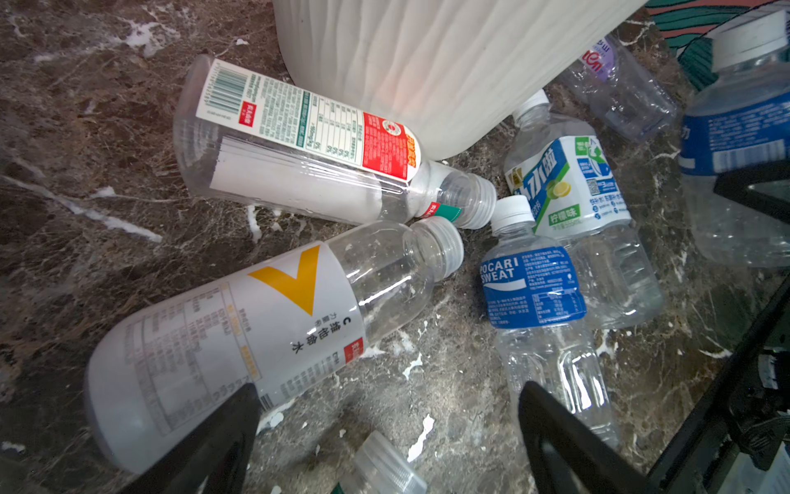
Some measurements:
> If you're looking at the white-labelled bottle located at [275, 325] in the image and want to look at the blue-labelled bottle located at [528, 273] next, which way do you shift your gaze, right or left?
right
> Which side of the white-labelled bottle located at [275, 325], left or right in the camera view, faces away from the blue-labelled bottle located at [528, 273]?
left
